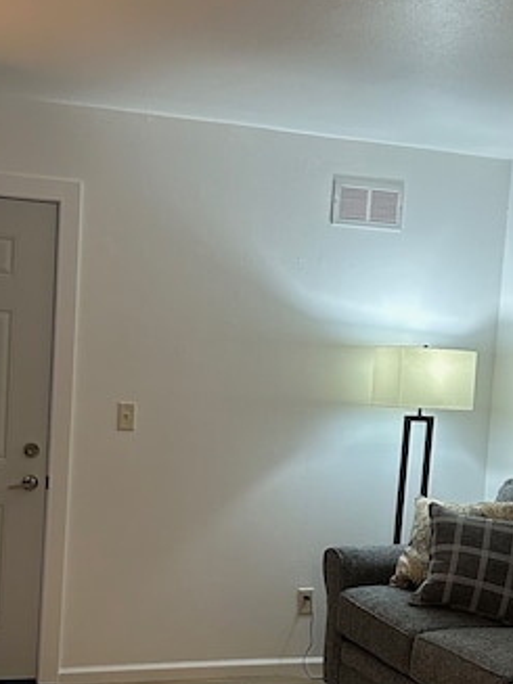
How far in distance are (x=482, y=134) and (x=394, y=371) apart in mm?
1035

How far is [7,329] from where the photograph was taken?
5.11 m

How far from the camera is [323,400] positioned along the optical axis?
5581 millimetres

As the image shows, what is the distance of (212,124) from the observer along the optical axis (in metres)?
5.37

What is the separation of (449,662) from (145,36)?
226 cm

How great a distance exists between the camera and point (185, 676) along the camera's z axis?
5.34m

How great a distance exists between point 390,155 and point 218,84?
50.4 inches

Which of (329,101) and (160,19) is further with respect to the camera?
(329,101)

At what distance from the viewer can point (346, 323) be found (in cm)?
561

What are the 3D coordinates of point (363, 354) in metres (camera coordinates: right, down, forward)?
(0.48, 0.06, 5.65)

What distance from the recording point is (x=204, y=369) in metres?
5.38

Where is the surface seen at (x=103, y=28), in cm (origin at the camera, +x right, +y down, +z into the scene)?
(-46, -94, 389)

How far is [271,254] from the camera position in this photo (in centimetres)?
548

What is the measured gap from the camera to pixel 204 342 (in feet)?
17.6

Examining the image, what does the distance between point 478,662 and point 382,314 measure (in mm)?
2004

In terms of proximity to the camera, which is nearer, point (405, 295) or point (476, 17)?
point (476, 17)

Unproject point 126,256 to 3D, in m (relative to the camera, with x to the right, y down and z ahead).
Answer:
(-0.54, -0.35, 5.25)

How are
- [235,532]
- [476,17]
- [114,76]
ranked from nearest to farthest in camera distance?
[476,17]
[114,76]
[235,532]

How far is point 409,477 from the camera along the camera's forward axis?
5.79 metres

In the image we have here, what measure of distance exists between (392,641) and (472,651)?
48 cm

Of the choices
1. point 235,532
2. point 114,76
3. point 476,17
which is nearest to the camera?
point 476,17

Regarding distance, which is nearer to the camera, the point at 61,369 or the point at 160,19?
the point at 160,19

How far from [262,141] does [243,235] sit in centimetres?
41
